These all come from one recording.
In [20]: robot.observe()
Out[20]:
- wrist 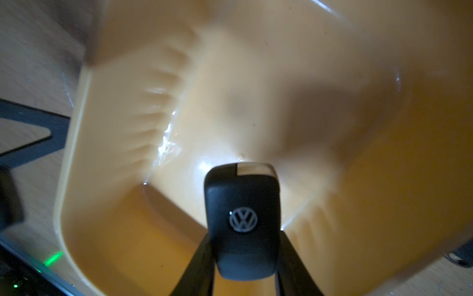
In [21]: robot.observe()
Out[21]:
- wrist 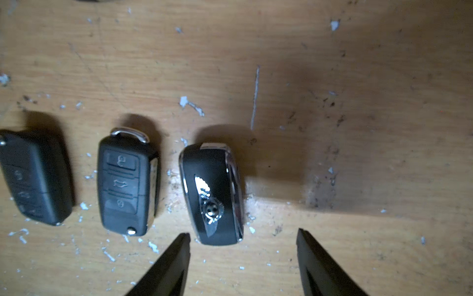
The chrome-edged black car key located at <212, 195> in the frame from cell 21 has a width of 3.2 cm.
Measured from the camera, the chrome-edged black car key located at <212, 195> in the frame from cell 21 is 9.2 cm away.
